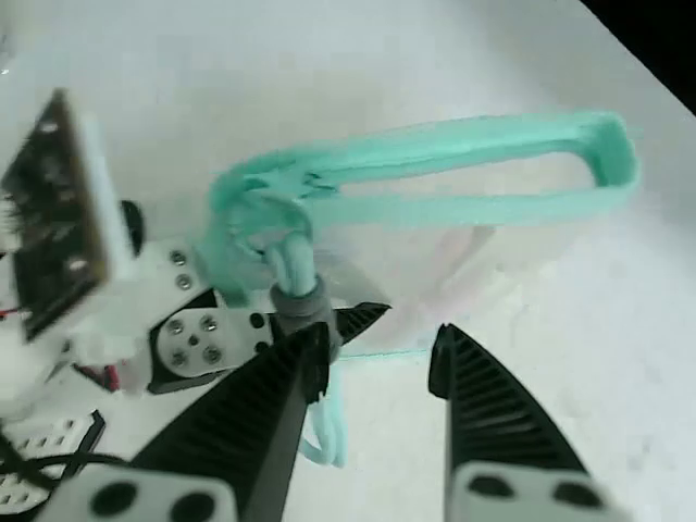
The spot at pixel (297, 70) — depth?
369 mm

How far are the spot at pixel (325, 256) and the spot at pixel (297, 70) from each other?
145 mm

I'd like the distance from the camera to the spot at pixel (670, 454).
330 mm

